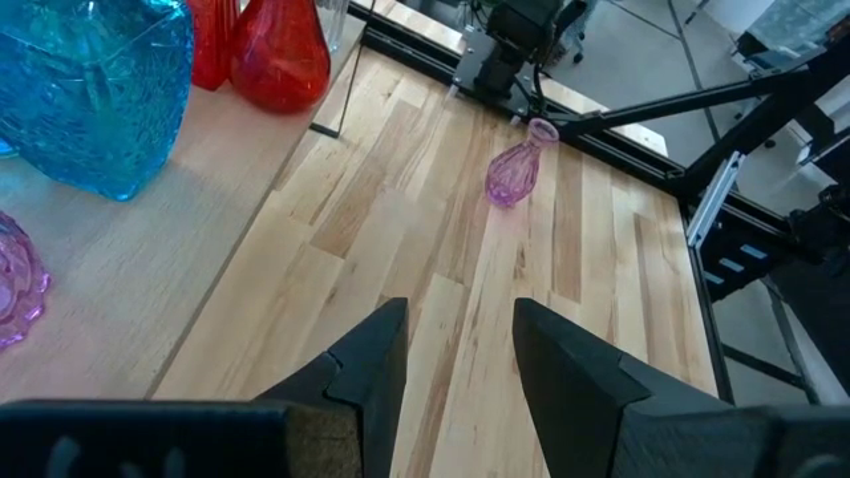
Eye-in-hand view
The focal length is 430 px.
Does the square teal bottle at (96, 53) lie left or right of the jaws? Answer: left
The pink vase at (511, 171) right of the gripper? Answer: yep
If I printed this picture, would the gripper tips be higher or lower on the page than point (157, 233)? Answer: lower
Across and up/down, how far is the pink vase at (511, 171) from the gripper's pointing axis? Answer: 89 mm right, 41 mm down
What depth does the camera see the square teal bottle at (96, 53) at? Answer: 163 mm
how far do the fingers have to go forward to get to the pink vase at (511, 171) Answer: 419 mm
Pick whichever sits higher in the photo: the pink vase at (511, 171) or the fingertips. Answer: the pink vase at (511, 171)
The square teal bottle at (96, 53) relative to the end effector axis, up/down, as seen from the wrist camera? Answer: 68 mm up
